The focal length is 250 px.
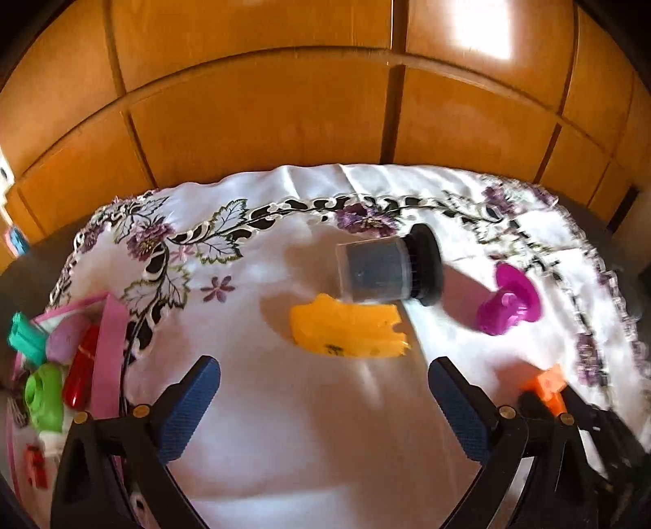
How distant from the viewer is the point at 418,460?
0.360ft

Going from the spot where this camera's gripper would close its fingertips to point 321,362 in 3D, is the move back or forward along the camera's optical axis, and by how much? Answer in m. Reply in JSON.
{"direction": "forward", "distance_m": 0.019}

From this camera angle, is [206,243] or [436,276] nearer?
[436,276]

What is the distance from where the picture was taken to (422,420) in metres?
0.12

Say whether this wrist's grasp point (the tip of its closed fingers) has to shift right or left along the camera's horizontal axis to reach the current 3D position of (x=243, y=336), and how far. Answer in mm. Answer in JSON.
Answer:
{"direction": "left", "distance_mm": 53}

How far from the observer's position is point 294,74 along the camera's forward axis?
232mm

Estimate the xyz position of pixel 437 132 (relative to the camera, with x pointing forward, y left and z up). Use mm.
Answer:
(312, -180, 240)

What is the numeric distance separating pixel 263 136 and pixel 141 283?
0.825ft

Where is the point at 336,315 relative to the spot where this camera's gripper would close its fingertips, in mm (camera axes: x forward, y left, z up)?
(12, -8, 17)

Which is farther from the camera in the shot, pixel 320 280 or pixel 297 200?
pixel 297 200

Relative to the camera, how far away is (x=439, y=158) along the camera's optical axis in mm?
352

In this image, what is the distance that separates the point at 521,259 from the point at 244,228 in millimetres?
291

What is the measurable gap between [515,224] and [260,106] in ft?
1.20

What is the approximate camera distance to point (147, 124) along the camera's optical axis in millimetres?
236

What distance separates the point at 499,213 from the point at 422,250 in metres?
0.20

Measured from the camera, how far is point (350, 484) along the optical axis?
103 mm

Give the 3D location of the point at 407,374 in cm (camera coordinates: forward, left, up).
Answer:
(14.4, -5.3, -5.7)

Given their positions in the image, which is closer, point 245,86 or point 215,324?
point 215,324

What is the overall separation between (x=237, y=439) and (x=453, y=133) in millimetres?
465

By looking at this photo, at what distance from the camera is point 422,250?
0.472 ft

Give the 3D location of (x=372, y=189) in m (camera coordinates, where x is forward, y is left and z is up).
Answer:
(0.265, -0.056, 0.108)

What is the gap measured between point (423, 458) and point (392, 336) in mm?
79

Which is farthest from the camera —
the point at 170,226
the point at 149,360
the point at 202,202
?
the point at 202,202

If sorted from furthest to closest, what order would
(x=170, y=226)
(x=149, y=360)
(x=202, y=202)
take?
(x=202, y=202)
(x=170, y=226)
(x=149, y=360)

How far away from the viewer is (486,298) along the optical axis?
18.1 cm

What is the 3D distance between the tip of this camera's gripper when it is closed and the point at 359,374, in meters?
0.03

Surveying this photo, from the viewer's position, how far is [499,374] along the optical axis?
14.1cm
